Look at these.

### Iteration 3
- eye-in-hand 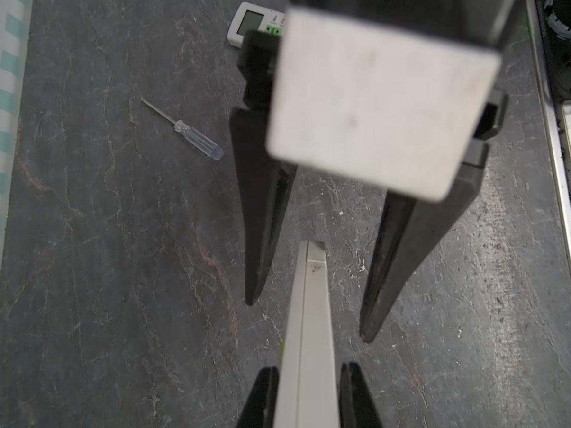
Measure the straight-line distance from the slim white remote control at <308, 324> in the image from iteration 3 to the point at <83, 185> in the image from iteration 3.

about 45.6 centimeters

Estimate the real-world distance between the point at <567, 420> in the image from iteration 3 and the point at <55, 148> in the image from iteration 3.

about 68.8 centimeters


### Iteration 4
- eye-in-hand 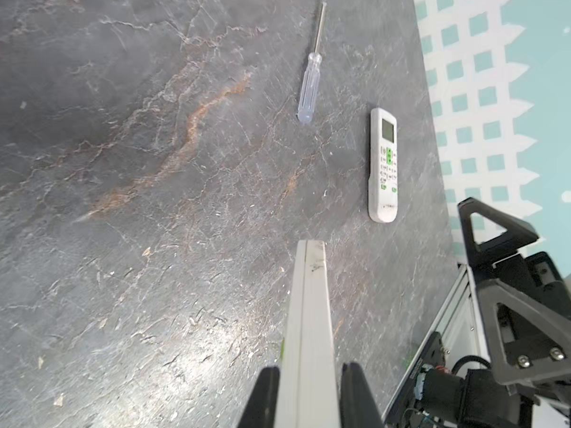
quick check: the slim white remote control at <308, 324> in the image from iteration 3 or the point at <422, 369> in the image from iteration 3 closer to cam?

the slim white remote control at <308, 324> in the image from iteration 3

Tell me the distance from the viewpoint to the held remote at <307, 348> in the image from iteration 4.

about 9.4 centimeters

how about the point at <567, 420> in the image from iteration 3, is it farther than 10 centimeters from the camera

yep

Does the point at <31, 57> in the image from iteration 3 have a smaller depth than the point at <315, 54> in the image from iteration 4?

nope

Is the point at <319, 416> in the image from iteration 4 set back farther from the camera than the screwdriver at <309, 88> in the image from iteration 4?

nope

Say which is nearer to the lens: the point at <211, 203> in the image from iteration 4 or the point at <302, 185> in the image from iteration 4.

the point at <211, 203> in the image from iteration 4

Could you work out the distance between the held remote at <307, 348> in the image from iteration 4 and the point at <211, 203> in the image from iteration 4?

about 18.8 centimeters

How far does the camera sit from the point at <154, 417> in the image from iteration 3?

about 39.1 centimeters

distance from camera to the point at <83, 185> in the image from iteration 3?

about 45.3 centimeters

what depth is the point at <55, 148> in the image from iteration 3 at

about 47.1 centimeters

